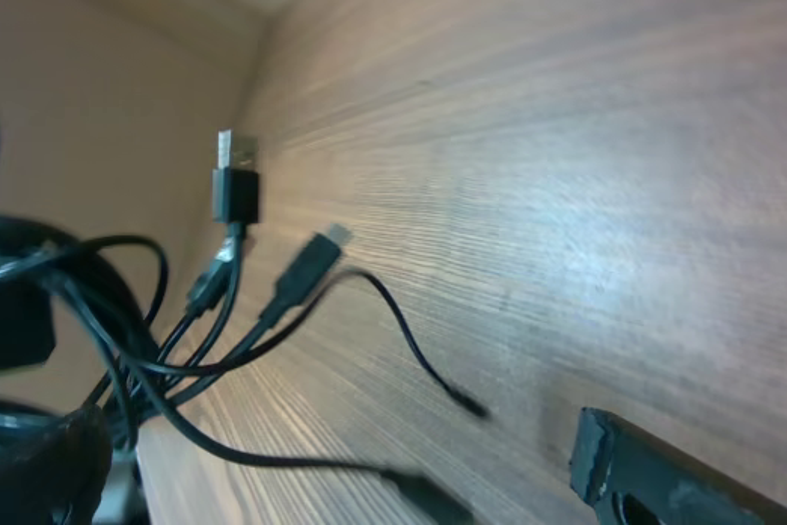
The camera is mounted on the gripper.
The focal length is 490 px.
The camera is 21 cm above the table.
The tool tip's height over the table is 15 cm.
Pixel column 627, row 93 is 0 cm above the table.
